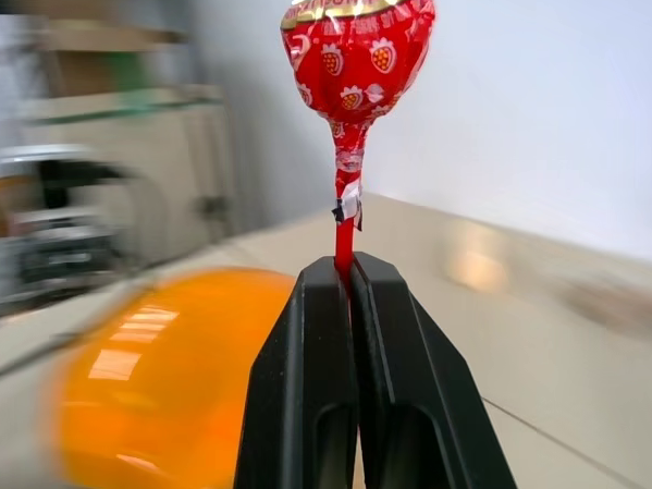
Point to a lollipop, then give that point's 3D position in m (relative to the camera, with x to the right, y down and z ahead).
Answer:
[357, 39], at (0.006, -0.040, 0.083)

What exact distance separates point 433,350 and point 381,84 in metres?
0.053

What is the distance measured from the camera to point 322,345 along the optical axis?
65 mm

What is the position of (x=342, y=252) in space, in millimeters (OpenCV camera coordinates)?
(3, 2, 90)

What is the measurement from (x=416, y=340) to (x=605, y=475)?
33.5cm

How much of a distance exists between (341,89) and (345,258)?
0.114ft

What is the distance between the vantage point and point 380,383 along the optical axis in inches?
2.42

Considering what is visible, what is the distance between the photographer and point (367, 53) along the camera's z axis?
0.084 metres

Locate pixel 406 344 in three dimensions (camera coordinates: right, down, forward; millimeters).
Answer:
(12, 15, 66)

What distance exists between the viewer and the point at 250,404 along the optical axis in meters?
0.061

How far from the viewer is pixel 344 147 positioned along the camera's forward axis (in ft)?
0.299

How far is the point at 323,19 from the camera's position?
0.085m

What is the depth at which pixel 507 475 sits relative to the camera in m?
0.055

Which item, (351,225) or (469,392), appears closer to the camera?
(469,392)

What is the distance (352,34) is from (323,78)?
1.0 cm

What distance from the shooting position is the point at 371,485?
6.8 cm
